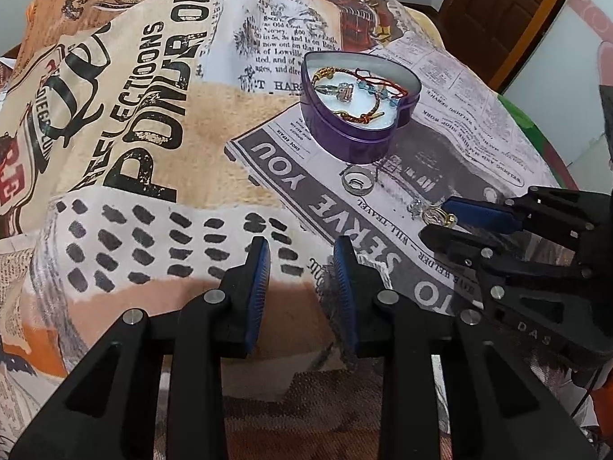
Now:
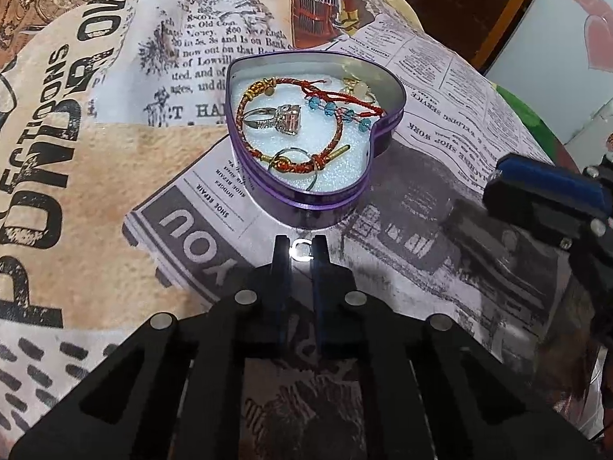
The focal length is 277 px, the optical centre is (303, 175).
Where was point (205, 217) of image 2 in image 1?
[283, 149]
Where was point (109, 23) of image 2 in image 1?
[199, 12]
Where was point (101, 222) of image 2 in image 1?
[209, 142]
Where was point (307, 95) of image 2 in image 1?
[357, 78]
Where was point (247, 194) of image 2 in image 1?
[312, 139]
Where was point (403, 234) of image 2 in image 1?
[416, 174]
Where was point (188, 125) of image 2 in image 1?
[269, 93]
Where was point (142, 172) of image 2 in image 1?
[238, 117]
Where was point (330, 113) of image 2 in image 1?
[372, 93]
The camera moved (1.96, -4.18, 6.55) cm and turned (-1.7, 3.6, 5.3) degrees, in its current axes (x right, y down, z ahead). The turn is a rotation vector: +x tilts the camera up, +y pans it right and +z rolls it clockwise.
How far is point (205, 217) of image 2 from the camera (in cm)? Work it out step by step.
Match in image 1: (283, 149)
Lens distortion: small
Without the rotation = (283, 149) rotated by (1.7, -3.6, -5.3) degrees = (263, 143)
Disparity in y = 143 - 217 = -74 px
Pixels from centre = 143 - 175 = -32 px
Depth = (focal length * move down - pixels from centre * move ahead) / disparity = (277 * (-4.18) - (-32) * 6.55) / (-74) = (-1157.86 - (-209.6)) / (-74) = -948.26 / (-74) = 12.8 cm
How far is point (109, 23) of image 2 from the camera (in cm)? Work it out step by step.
Match in image 1: (199, 12)
Lens distortion: too large to triangulate
Estimated depth: about 15.9 cm
